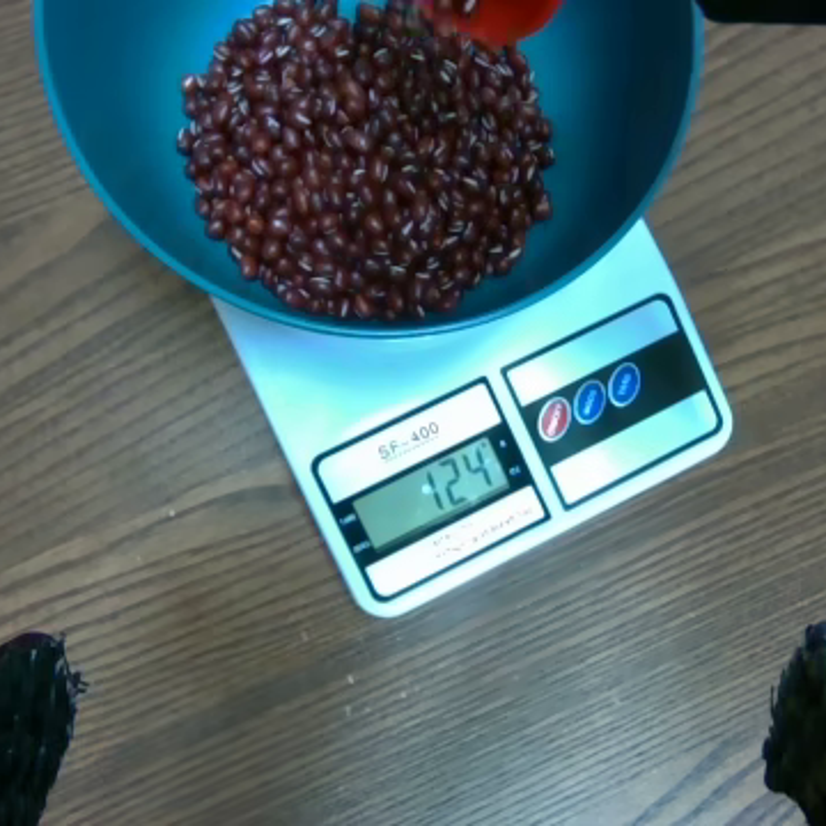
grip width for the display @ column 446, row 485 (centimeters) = 2.0
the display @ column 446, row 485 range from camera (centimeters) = 26.0
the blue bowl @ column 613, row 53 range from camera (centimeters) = 22.9
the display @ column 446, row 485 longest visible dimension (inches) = 2.0
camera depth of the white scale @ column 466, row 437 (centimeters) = 26.0
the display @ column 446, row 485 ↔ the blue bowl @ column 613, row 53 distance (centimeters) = 14.8
